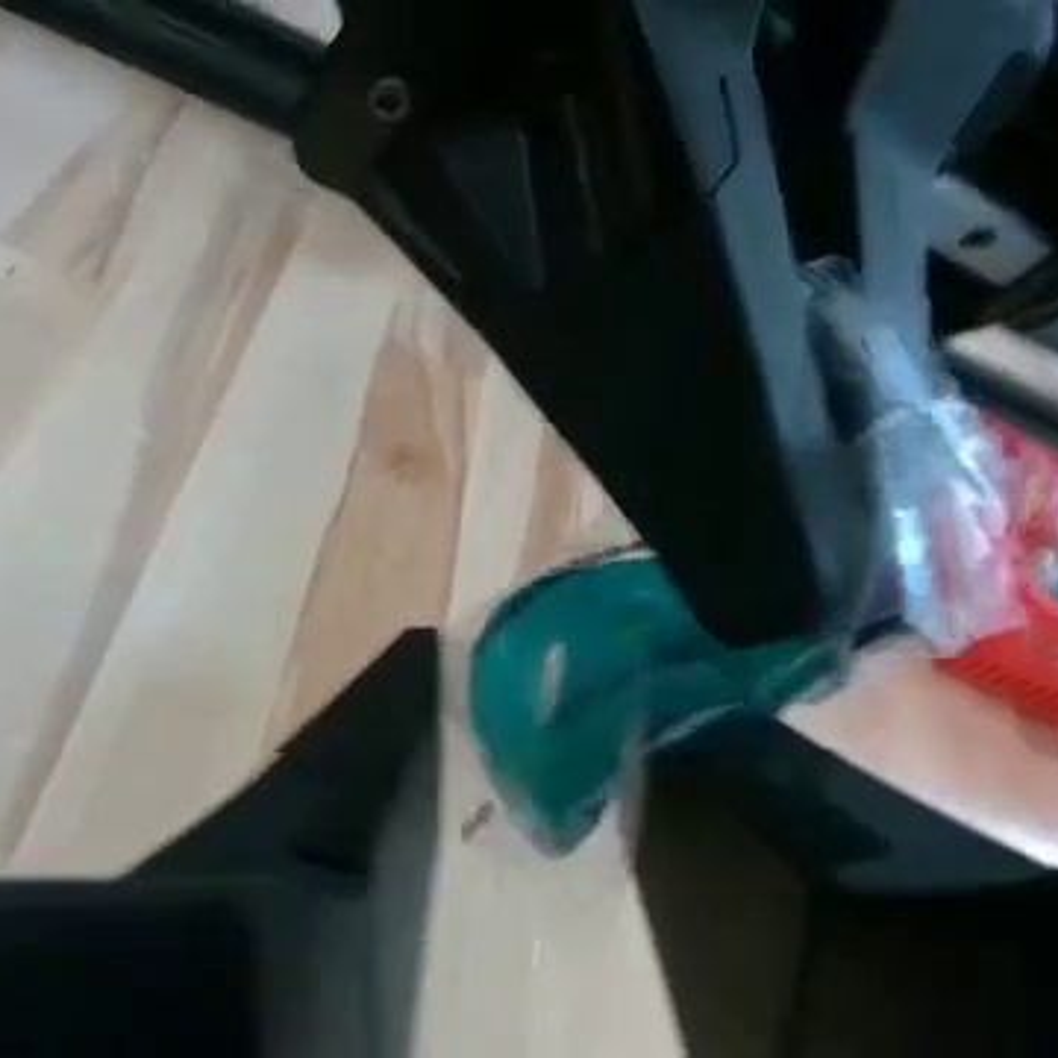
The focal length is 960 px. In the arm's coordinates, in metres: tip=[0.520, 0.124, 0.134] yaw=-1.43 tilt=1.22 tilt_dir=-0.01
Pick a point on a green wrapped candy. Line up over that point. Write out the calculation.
Green wrapped candy: at (586, 695)
Spot straight below the gripper: (549, 686)
Error right in the image ≈ -0.002 m
Error up in the image ≈ -0.010 m
Image right, in the arm's axes = (cos(yaw), sin(yaw)) = (cos(-1.43), sin(-1.43)) = (0.140, -0.990)
Image up, in the arm's axes = (-sin(yaw), cos(yaw)) = (0.990, 0.140)
Move = error right × image right + error up × image up = -0.002 × (0.140, -0.990) + (-0.010) × (0.990, 0.140) = (-0.010, 0.001) m
New position = tip + move = (0.520, 0.124) + (-0.010, 0.001) = (0.510, 0.125) m
Length of the move = √((-0.010)² + 0.001²) = 0.010 m
Lined up already (within 0.02 m)? 0.010 < 0.02, so yes
